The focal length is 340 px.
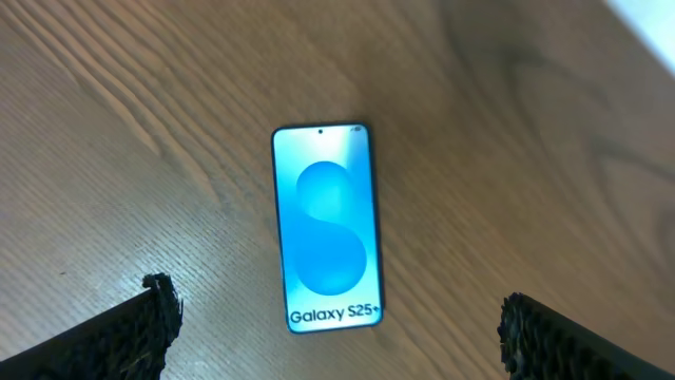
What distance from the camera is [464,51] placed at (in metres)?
0.28

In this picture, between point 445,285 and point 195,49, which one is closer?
point 195,49

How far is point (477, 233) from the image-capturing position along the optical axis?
0.937 feet

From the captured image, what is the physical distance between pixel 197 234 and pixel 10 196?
0.13 metres

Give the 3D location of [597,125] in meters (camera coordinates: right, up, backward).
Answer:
(0.225, 0.057, -0.297)

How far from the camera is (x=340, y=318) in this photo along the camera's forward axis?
267 mm

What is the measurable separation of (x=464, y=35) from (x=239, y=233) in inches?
9.50

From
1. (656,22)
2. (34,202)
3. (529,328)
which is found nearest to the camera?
(529,328)

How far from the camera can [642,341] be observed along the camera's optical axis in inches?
12.11

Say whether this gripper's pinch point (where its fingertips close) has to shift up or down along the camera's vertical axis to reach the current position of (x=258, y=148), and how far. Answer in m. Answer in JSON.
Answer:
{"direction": "up", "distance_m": 0.066}

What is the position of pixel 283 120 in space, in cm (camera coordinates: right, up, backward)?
(-4.4, 5.4, -26.4)

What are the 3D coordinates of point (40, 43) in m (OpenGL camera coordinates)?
(-0.214, 0.105, -0.242)

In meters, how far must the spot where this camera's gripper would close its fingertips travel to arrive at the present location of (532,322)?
0.05

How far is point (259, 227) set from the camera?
10.39 inches

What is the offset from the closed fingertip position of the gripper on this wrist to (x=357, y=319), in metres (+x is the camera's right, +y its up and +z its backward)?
(0.014, -0.067, -0.173)

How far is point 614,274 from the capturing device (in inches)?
11.91

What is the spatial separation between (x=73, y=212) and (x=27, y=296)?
2.65 inches

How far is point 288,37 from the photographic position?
0.26 metres

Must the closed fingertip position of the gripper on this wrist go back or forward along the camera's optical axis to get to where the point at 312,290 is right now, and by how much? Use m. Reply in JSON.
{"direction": "forward", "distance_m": 0.169}

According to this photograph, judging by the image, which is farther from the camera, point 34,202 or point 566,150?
point 566,150

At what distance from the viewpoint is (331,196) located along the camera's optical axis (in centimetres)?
26.3

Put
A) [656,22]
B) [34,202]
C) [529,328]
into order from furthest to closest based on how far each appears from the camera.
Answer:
[656,22], [34,202], [529,328]

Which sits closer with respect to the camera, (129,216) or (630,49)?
(129,216)

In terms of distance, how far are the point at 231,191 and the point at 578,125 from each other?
0.974ft

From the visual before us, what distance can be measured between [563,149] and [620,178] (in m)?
0.06

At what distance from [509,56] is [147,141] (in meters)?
0.30

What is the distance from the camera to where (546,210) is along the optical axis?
0.29 metres
